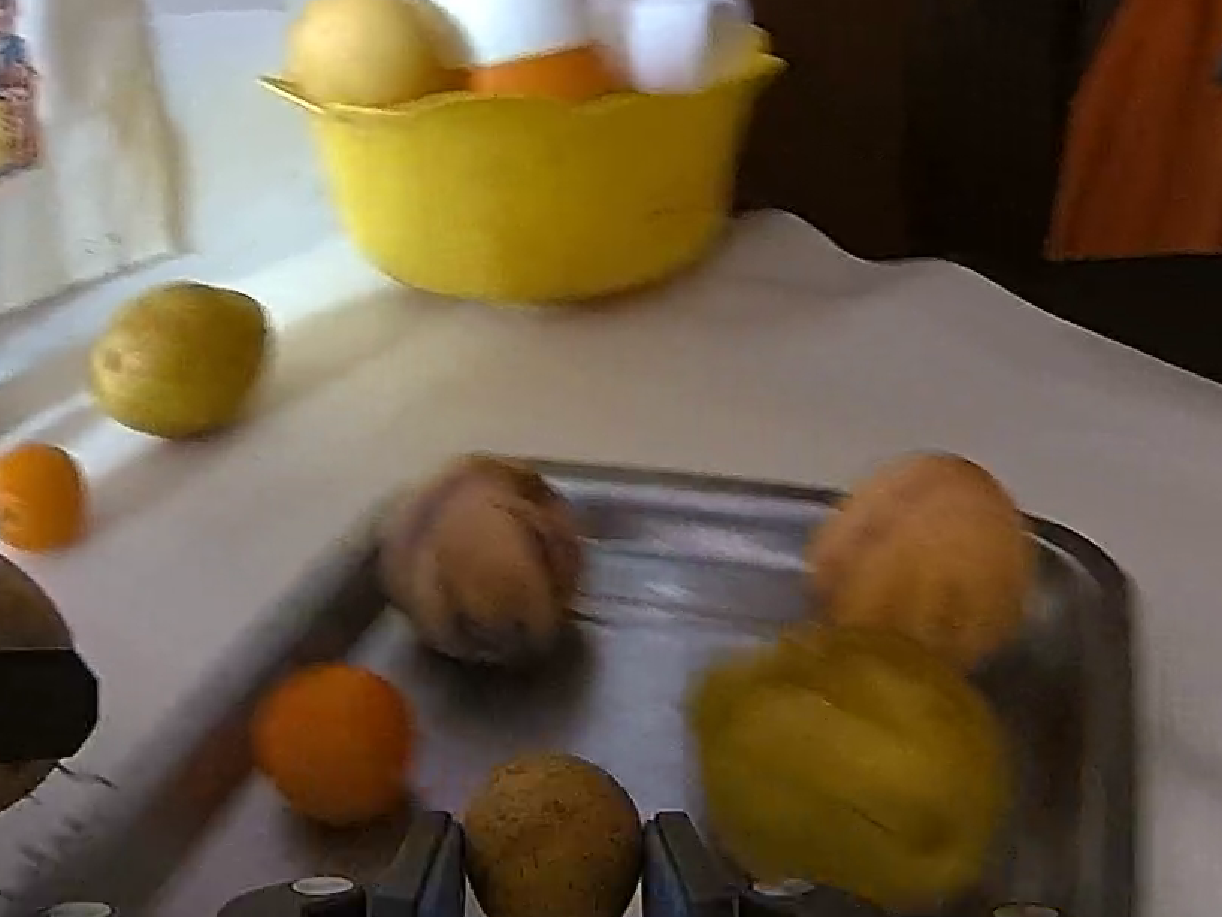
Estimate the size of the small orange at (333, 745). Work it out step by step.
Actual span: about 3.3 cm
Edges: (333, 665), (333, 825)
Span in the image = 825 - 665 = 160 px
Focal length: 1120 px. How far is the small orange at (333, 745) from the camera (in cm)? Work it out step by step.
Distance from the camera = focal length * actual span / span in the image = 1120 * 3.3 / 160 = 23.1 cm
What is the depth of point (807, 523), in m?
0.289
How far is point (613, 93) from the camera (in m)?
0.428
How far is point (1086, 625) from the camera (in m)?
0.235
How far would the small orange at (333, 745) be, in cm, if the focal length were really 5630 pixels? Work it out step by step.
Distance from the camera = focal length * actual span / span in the image = 5630 * 3.3 / 160 = 116.1 cm
